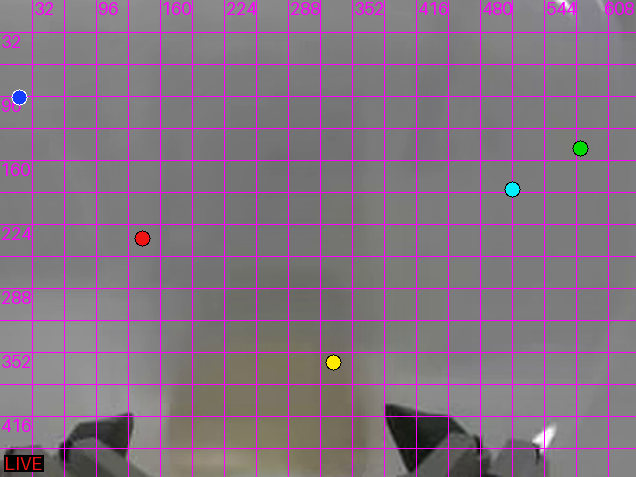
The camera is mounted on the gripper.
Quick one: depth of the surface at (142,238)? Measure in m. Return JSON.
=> {"value_m": 0.234}
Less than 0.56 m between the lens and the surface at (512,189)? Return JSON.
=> {"value": true}
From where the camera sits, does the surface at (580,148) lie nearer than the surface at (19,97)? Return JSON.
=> {"value": false}
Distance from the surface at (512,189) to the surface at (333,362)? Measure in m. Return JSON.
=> {"value_m": 0.101}
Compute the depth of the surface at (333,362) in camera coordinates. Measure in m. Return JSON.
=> {"value_m": 0.253}
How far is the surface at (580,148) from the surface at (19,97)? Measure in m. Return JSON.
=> {"value_m": 0.219}
